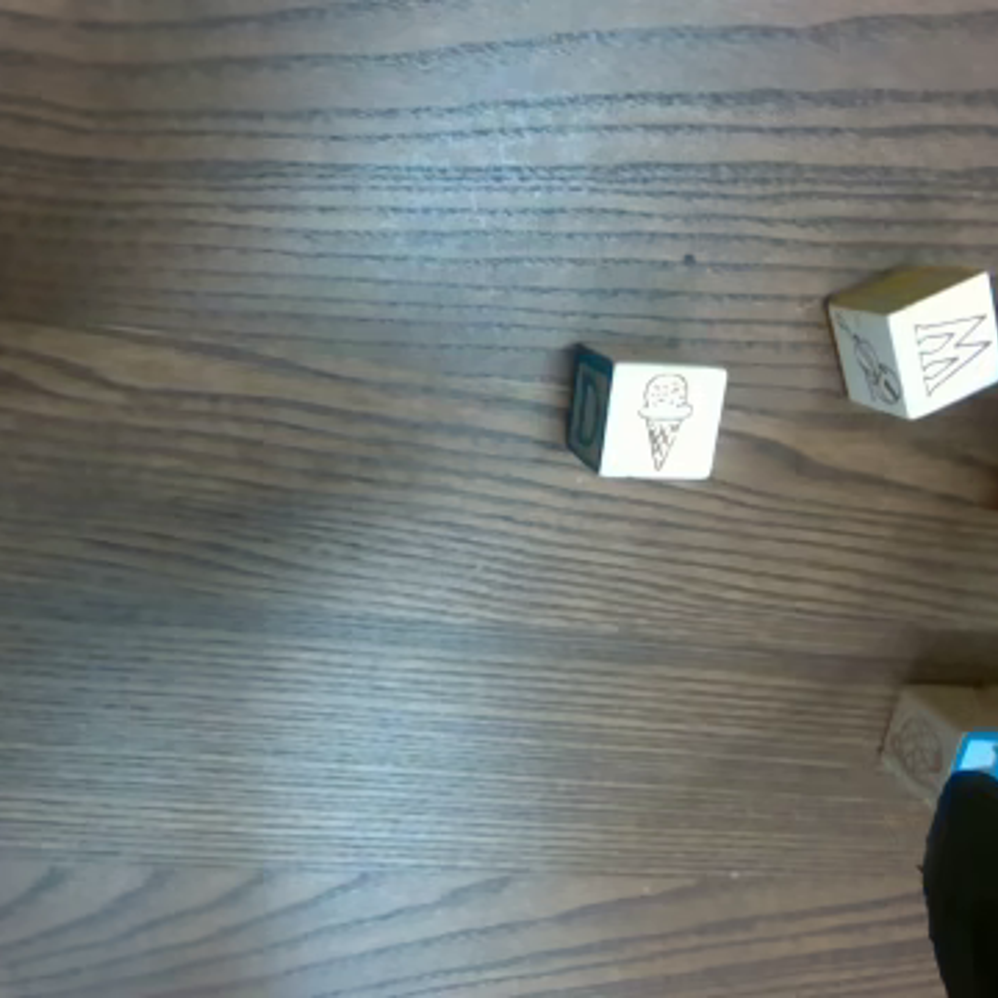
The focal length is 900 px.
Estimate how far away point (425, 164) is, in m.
0.23
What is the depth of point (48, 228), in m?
0.21
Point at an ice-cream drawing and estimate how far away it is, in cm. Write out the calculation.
Pixel: (666, 411)
Edges: (666, 375), (666, 458)
Apparent span = 458 - 375 = 83 px
True span ≈ 2.1 cm
Distance from the camera = focal length * true span / apparent span = 900 * 2.1 / 83 = 22.8 cm
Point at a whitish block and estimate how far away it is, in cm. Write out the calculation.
Pixel: (918, 331)
Edges: (903, 273), (935, 408)
Apparent span = sqrt((935 - 903)^2 + (408 - 273)^2) = 139 px
True span ≈ 3.8 cm
Distance from the camera = focal length * true span / apparent span = 900 * 3.8 / 139 = 24.6 cm
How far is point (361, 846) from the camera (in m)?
0.29
